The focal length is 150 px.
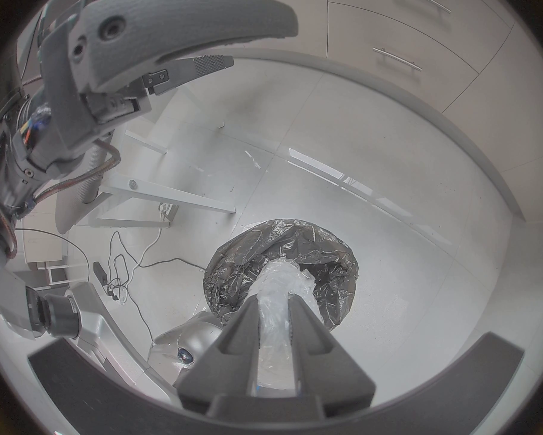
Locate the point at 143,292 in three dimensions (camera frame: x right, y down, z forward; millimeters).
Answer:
(-707, 418, 653)

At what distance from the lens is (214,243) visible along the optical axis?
561 mm

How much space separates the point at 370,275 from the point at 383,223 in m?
0.174

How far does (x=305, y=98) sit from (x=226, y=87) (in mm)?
390

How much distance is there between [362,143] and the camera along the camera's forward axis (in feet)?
1.501

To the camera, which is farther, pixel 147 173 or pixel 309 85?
pixel 147 173

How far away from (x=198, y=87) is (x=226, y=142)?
470 mm

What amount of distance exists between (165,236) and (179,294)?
0.887ft

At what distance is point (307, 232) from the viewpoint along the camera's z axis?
9.75 inches

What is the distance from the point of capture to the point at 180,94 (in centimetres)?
67.0

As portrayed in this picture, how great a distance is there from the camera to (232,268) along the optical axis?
275mm

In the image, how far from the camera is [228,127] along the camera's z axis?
57.6 cm

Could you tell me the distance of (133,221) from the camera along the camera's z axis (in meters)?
0.449

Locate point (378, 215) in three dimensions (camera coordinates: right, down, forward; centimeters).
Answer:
(34.4, -0.5, 44.0)

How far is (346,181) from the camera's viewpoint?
46.8cm

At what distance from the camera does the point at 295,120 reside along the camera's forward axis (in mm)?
515

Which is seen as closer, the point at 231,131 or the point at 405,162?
the point at 405,162

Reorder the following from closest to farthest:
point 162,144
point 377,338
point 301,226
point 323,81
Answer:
point 301,226
point 377,338
point 323,81
point 162,144

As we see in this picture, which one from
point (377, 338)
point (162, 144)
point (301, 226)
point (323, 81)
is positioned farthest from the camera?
point (162, 144)

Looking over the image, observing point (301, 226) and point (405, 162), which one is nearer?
point (301, 226)

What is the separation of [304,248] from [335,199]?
30.4cm

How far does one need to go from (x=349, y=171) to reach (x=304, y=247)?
1.213 ft

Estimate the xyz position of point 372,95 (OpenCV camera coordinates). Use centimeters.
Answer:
(40.4, -48.5, 44.8)
